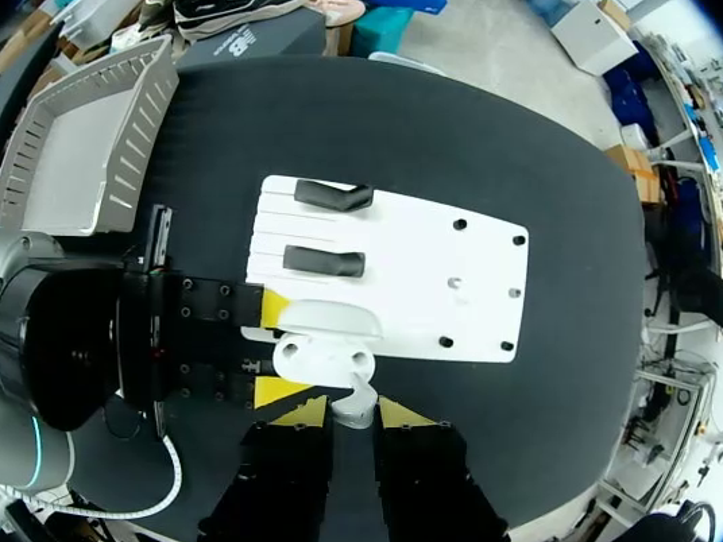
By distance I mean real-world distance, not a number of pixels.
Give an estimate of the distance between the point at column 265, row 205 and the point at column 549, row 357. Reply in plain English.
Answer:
The real-world distance between the point at column 265, row 205 and the point at column 549, row 357 is approximately 389 mm.
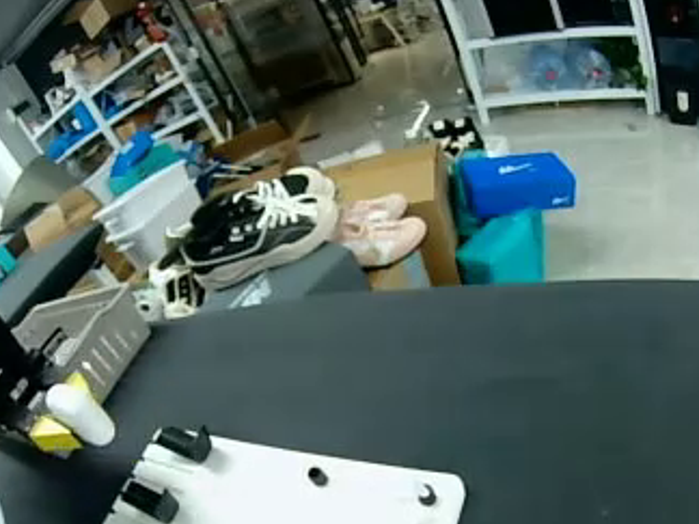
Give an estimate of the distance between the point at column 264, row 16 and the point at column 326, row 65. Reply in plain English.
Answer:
The real-world distance between the point at column 264, row 16 and the point at column 326, row 65 is approximately 894 mm.
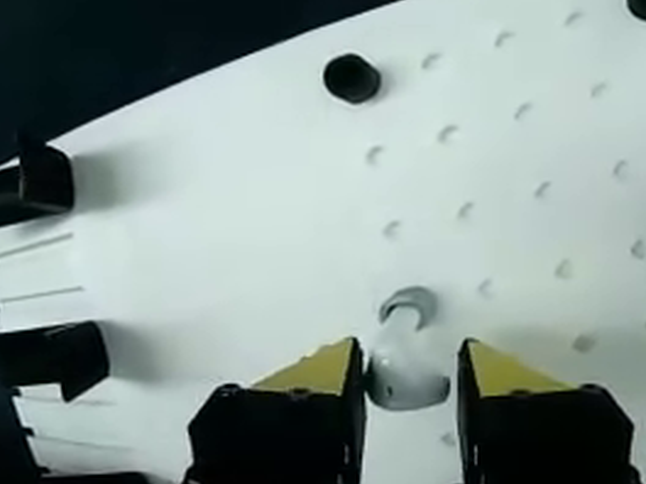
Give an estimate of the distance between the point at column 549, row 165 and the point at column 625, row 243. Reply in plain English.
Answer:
The real-world distance between the point at column 549, row 165 and the point at column 625, row 243 is approximately 28 mm.
